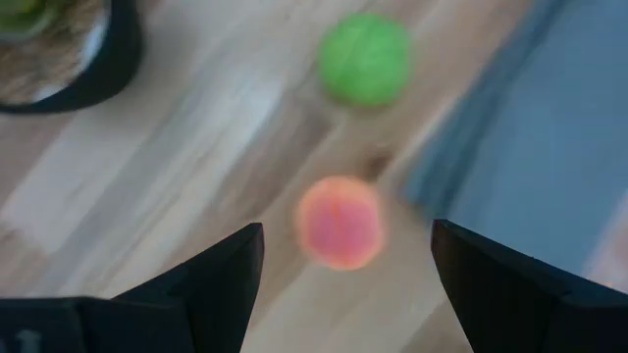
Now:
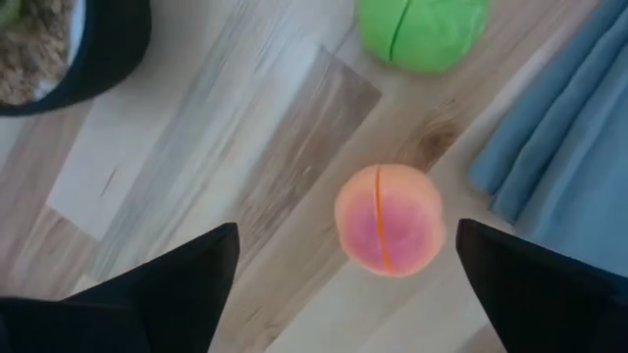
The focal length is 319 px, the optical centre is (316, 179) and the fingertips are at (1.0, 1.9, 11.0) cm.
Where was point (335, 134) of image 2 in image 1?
[294, 156]
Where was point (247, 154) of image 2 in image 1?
[218, 170]
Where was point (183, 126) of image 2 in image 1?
[159, 144]
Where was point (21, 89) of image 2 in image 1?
[22, 92]
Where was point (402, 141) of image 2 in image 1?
[349, 163]
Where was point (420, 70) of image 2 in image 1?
[364, 103]
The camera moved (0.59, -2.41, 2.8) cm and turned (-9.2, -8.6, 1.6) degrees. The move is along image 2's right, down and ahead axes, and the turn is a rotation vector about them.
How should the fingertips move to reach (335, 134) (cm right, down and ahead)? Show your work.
In image 1: (294, 156)
Lens distortion: small
Corrected for the turn = (294, 156) rotated by (9.2, 8.6, -1.6) degrees = (341, 103)
Disparity in y = 103 − 134 = -31 px
Pixels from centre = 103 − 179 = -76 px
Depth = (focal length × move down − pixels from centre × move ahead) ÷ disparity = (319 × (-2.41) − (-76) × 2.8) ÷ (-31) = (-768.79 − (-212.8)) ÷ (-31) = -555.99 ÷ (-31) = 17.9 cm
Right of the camera = (x − centre x) × depth ÷ focal length = (335 − 316) × 17.9 ÷ 319 = 1.1 cm
Down from the camera = (y − centre y) × depth ÷ focal length = (134 − 179) × 17.9 ÷ 319 = -2.5 cm
Offset = (right, down, depth) − fingertips = (1.1, -2.5, 17.9) − (1.0, 1.9, 11.0) = (0.1, -4.4, 6.9) cm
Would closing now pinch that exact spot? no
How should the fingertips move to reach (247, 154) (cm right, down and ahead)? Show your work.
In image 1: (218, 170)
Lens distortion: small
Corrected for the turn = (218, 170) rotated by (9.2, 8.6, -1.6) degrees = (266, 121)
Disparity in y = 121 − 154 = -33 px
Pixels from centre = 121 − 179 = -58 px
Depth = (focal length × move down − pixels from centre × move ahead) ÷ disparity = (319 × (-2.41) − (-58) × 2.8) ÷ (-33) = (-768.79 − (-162.4)) ÷ (-33) = -606.39 ÷ (-33) = 18.4 cm
Right of the camera = (x − centre x) × depth ÷ focal length = (247 − 316) × 18.4 ÷ 319 = -4.0 cm
Down from the camera = (y − centre y) × depth ÷ focal length = (154 − 179) × 18.4 ÷ 319 = -1.4 cm
Offset = (right, down, depth) − fingertips = (-4.0, -1.4, 18.4) − (1.0, 1.9, 11.0) = (-5.0, -3.3, 7.4) cm
Would closing now pinch that exact spot? no
